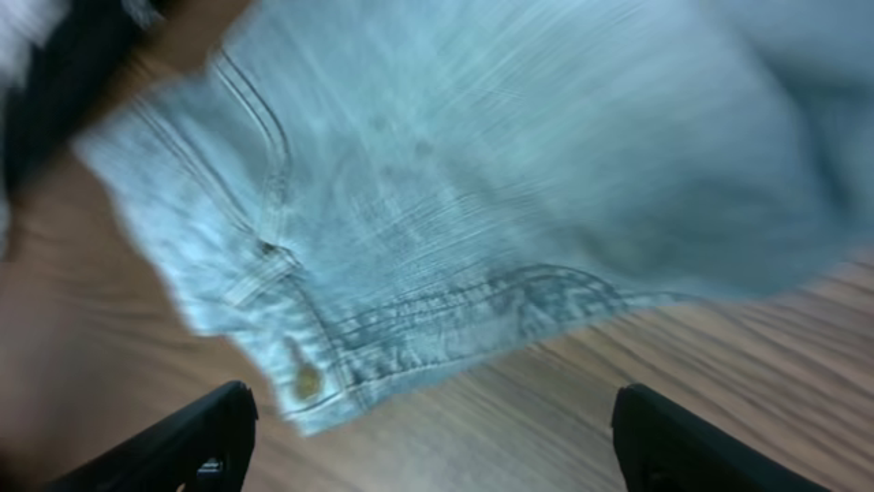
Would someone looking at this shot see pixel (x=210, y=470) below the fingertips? yes
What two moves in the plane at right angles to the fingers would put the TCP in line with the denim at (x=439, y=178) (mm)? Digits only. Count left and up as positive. (-2, 4)
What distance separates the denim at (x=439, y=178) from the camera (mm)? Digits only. 238
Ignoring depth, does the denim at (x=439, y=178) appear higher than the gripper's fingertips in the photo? yes
